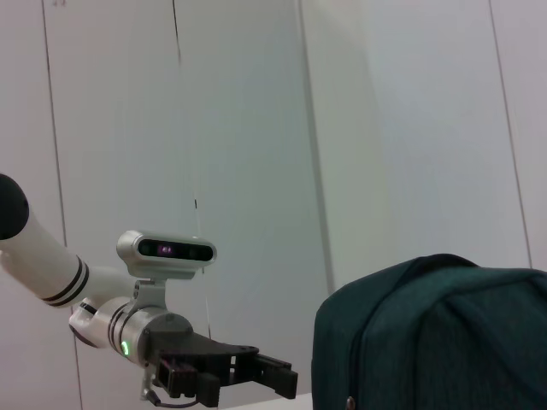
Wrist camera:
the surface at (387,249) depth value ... 110.5 cm
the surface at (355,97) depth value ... 120.0 cm
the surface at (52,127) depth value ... 143.6 cm
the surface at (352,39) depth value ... 118.6 cm
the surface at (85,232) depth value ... 141.3 cm
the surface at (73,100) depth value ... 145.3 cm
